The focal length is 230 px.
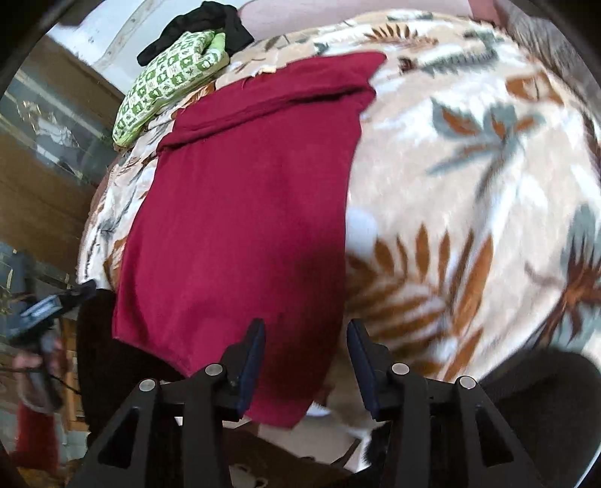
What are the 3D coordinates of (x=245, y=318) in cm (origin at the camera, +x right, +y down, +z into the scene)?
(-4.4, 4.1, 17.3)

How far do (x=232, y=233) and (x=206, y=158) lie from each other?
0.512 ft

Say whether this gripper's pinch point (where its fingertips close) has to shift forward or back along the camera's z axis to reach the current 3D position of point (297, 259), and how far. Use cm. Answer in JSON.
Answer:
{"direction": "forward", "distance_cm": 4.1}

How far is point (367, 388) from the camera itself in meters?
0.075

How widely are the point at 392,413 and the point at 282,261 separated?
0.131 metres

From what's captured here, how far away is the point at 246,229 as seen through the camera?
0.648ft

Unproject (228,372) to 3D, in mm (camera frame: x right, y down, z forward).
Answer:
(-27, 39, 75)

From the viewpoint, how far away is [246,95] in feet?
0.981

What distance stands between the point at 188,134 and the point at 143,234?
0.176m

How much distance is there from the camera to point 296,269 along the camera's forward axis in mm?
168

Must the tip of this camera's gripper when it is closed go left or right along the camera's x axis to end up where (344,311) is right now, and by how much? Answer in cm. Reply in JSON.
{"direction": "right", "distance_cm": 2.7}

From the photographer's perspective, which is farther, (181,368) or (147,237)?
(147,237)

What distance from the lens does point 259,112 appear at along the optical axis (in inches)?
10.13

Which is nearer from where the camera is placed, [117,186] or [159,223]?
[159,223]

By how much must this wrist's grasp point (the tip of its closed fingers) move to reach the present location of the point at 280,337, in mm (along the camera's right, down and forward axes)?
(-17, 14, 29)

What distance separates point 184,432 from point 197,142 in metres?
0.385

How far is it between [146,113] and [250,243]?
2.401 feet

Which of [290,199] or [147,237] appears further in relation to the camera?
[147,237]

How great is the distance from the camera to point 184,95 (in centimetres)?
50.0

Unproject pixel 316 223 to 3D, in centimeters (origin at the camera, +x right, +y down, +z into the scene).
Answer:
(1.1, -3.2, 17.3)

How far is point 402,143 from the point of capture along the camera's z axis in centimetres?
17.3

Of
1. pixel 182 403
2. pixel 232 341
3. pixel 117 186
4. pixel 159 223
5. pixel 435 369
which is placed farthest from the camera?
pixel 117 186

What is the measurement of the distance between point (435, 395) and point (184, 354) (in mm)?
221

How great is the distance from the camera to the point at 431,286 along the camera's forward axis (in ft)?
0.427

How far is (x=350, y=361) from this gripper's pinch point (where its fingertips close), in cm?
4.3

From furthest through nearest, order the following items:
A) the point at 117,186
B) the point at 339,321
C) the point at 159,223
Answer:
the point at 117,186, the point at 159,223, the point at 339,321

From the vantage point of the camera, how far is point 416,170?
0.159 meters
